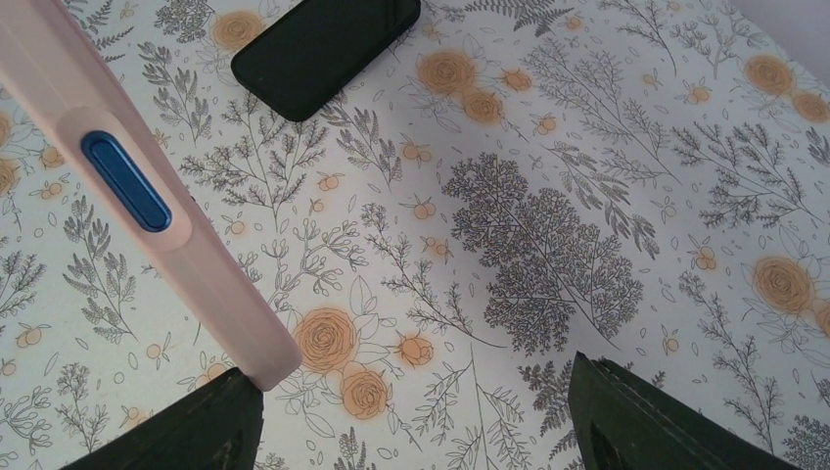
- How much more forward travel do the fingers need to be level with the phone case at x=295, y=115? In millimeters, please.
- 239 mm
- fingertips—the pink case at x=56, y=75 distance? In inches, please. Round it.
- 3 in
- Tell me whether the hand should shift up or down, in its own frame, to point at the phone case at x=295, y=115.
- up
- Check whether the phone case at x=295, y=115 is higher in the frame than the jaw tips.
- yes
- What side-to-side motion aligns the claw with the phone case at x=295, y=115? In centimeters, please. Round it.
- left 10 cm
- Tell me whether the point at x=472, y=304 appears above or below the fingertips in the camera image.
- above
